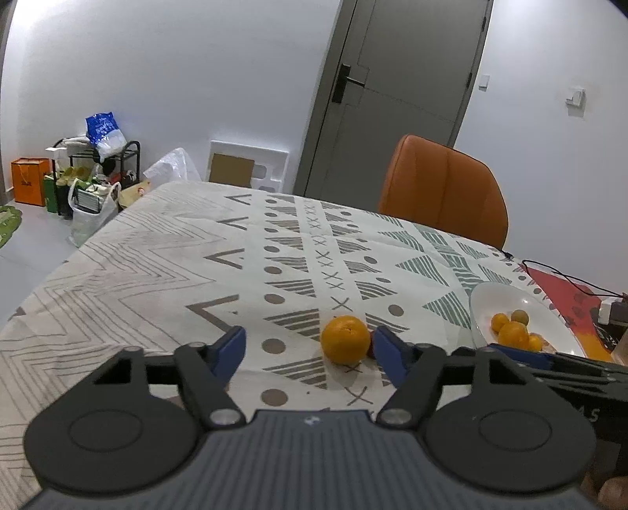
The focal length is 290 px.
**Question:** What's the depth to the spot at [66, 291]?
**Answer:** Approx. 19.3 cm.

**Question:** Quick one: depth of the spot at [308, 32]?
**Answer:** Approx. 120.2 cm.

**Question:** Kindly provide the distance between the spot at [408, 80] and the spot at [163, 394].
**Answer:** Approx. 176.0 cm.

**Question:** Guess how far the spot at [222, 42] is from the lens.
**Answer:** Approx. 119.5 cm.

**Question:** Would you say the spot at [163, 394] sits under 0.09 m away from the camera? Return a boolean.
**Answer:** False

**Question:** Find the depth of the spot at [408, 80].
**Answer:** Approx. 135.7 cm.

